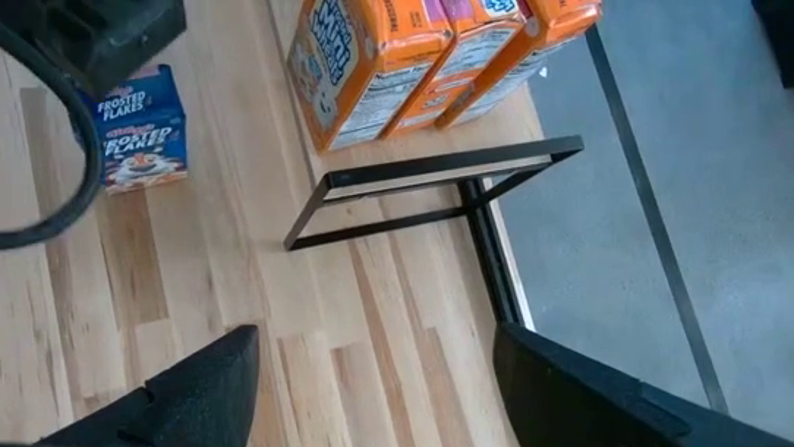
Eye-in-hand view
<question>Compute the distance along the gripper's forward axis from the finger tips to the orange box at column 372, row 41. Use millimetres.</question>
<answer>146 millimetres</answer>
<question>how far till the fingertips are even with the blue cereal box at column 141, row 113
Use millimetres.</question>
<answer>242 millimetres</answer>
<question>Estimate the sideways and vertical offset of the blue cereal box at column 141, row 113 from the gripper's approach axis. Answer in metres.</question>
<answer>left: 0.145 metres, up: 0.037 metres</answer>
